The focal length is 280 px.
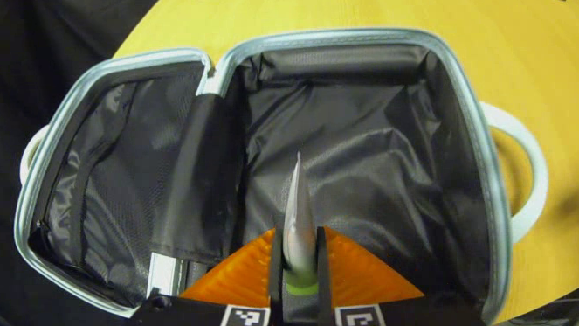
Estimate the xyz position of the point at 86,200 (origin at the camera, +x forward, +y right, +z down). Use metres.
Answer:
(0.231, -0.206, 0.055)

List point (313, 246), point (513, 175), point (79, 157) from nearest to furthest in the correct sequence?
point (313, 246) → point (513, 175) → point (79, 157)

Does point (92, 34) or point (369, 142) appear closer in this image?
point (369, 142)

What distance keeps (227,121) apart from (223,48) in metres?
0.201

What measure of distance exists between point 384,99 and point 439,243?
16.5cm

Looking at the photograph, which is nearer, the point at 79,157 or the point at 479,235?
the point at 479,235

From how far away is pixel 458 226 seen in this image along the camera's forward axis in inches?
6.83

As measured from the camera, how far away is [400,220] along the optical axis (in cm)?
20.7

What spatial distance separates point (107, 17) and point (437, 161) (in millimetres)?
879

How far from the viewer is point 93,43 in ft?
2.075

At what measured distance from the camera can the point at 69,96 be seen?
0.921 ft

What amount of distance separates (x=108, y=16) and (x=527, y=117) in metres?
0.960

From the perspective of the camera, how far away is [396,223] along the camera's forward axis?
20.7 cm

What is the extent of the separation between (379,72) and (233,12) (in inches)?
12.28

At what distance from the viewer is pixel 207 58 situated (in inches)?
10.11

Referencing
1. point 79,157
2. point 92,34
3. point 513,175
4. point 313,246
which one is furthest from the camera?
point 92,34

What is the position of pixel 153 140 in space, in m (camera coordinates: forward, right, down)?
(0.259, -0.138, -0.021)

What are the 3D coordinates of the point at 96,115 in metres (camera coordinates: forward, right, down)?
(0.297, -0.253, -0.056)

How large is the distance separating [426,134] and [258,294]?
0.682ft

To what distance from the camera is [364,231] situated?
0.211m

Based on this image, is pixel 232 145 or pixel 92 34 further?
pixel 92 34

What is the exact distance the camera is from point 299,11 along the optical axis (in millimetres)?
375

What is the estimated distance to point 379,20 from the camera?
33.0cm
